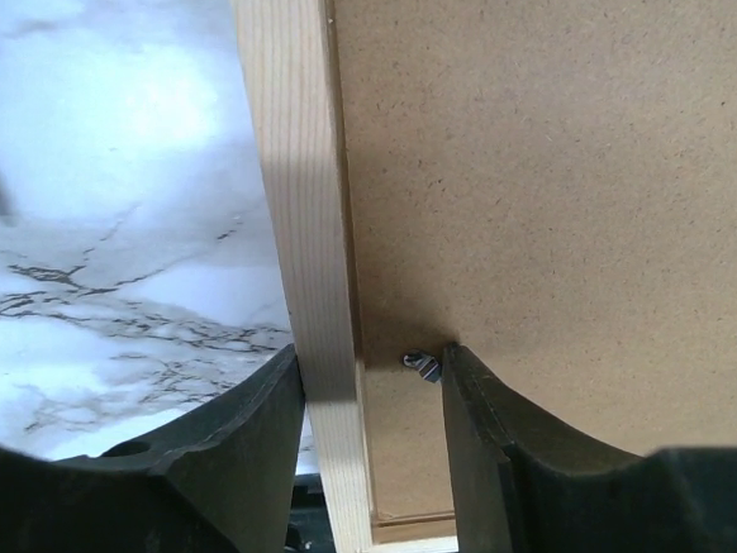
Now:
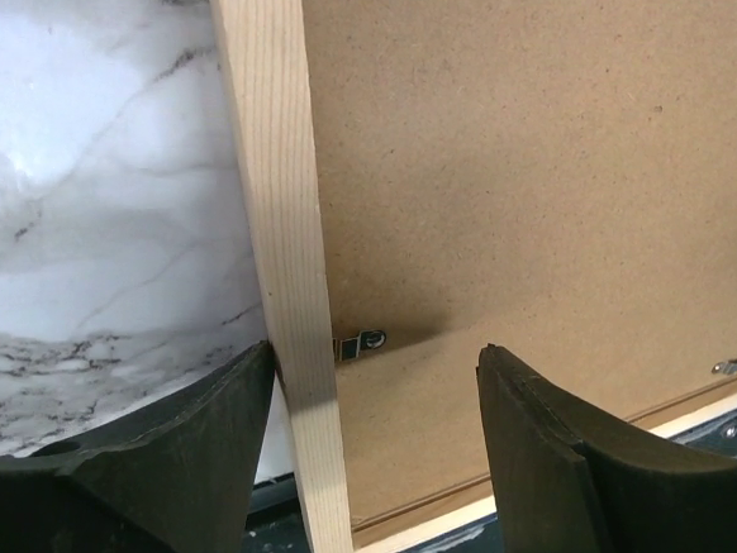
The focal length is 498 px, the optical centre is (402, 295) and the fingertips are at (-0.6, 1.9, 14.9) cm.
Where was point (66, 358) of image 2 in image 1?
[234, 339]
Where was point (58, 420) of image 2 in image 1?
[218, 386]
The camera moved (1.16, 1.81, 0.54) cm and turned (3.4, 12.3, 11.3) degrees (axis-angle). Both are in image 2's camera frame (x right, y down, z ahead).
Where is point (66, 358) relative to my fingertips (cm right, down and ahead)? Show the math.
Match in image 1: (234, 339)
Lens distortion: small
Without the rotation = (234, 339) rotated by (-3.4, -12.3, -11.3) degrees = (119, 422)
Shift in y = 422 - 358 = 64 px
Pixels from centre = 422 - 295 = 127 px
Depth = (focal length · move down - pixels from centre · move ahead) / shift = (498 · 1.81 - 127 · 0.54) / 64 = (901.38 - 68.58) / 64 = 832.8 / 64 = 13.0 cm
Right of the camera = (x - centre x) · depth / focal length = (66 - 402) · 13.0 / 498 = -8.8 cm
Down from the camera = (y - centre y) · depth / focal length = (358 - 295) · 13.0 / 498 = 1.6 cm
Offset = (right, down, depth) - fingertips = (-8.8, 1.6, 13.0) - (-0.6, 1.9, 14.9) = (-8.2, -0.3, -1.9) cm
Between the fingers? no
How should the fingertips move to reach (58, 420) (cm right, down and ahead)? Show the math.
Match in image 1: (218, 386)
Lens distortion: small
Without the rotation = (218, 386) rotated by (-3.4, -12.3, -11.3) degrees = (109, 479)
Shift in y = 479 - 420 = 59 px
Pixels from centre = 479 - 295 = 184 px
Depth = (focal length · move down - pixels from centre · move ahead) / shift = (498 · 1.81 - 184 · 0.54) / 59 = (901.38 - 99.36) / 59 = 802.02 / 59 = 13.6 cm
Right of the camera = (x - centre x) · depth / focal length = (58 - 402) · 13.6 / 498 = -9.4 cm
Down from the camera = (y - centre y) · depth / focal length = (420 - 295) · 13.6 / 498 = 3.4 cm
Offset = (right, down, depth) - fingertips = (-9.4, 3.4, 13.6) - (-0.6, 1.9, 14.9) = (-8.8, 1.5, -1.3) cm
Between the fingers? no
